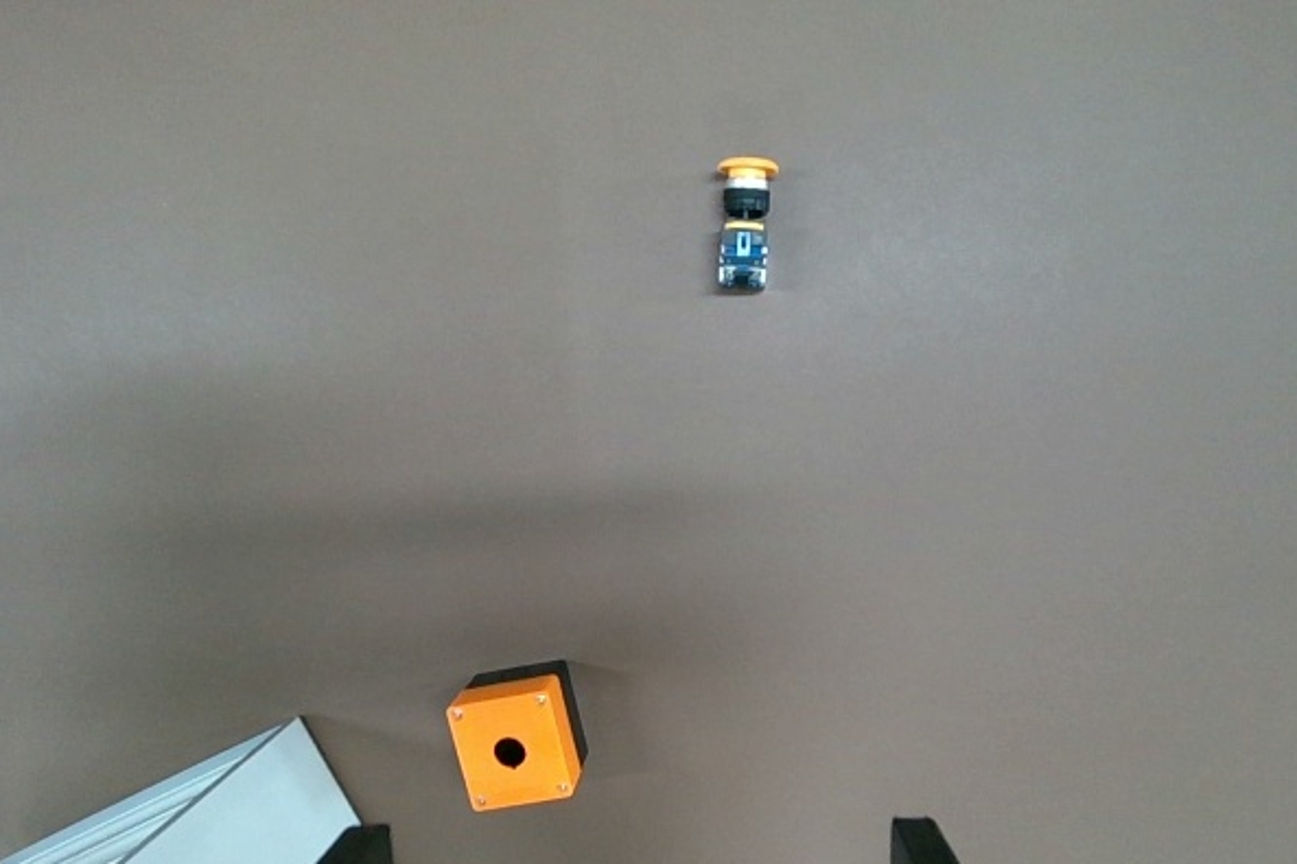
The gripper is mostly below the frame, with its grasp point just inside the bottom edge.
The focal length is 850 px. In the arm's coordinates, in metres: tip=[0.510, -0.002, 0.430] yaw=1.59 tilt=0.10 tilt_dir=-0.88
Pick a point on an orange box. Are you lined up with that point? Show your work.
Orange box: pixel (515, 722)
Going straight down, the gripper lands at: (724, 504)
Gap right in the picture ~ -0.138 m
Gap up in the picture ~ -0.137 m
Picture right, in the arm's axes = (cos(yaw), sin(yaw)) = (cos(1.59), sin(1.59)) = (-0.019, 1.000)
Picture up, in the arm's axes = (-sin(yaw), cos(yaw)) = (-1.000, -0.019)
Move = gap right * picture right + gap up * picture up = -0.138 * (-0.019, 1.000) + (-0.137) * (-1.000, -0.019) = (0.140, -0.135) m
Target = tip + move = (0.510, -0.002) + (0.140, -0.135) = (0.650, -0.137) m
Distance to move = sqrt(0.140**2 + (-0.135)**2) = 0.194 m
Lined up (within 0.02 m)? 0.194 >= 0.02, so no
